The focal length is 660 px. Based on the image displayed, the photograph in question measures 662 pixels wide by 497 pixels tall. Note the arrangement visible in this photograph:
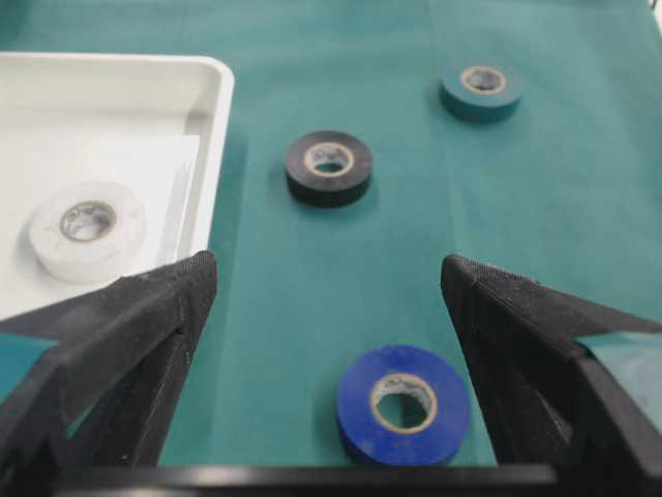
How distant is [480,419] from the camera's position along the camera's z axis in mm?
382

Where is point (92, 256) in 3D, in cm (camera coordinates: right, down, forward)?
(-14.8, 0.8, 42.7)

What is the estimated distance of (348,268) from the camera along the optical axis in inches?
17.86

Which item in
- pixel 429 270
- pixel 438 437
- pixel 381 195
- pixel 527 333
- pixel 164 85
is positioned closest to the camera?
pixel 527 333

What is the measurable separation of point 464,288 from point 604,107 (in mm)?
501

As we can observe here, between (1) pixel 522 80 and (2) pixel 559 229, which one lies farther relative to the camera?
(1) pixel 522 80

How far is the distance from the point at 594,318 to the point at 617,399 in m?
0.026

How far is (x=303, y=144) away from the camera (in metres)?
0.511

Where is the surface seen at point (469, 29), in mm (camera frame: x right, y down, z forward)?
(147, -212, 652)

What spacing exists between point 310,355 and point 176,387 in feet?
0.896

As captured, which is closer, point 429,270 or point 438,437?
point 438,437

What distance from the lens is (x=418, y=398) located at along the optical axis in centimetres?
38.4

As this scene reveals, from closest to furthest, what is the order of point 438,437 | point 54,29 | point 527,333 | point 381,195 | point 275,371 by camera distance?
point 527,333 < point 438,437 < point 275,371 < point 381,195 < point 54,29

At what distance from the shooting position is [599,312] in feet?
0.377

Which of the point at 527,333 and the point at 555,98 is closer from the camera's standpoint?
the point at 527,333

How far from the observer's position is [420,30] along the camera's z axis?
2.124ft

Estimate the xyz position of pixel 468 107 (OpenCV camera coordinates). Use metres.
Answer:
(0.124, -0.115, 0.553)

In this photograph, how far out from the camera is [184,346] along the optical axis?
14.4 centimetres

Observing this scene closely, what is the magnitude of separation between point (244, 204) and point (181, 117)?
0.375 feet

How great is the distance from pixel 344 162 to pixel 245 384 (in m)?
0.196

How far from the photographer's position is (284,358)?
0.406 meters

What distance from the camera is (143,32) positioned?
63.5cm

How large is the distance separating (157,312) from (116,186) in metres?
0.366
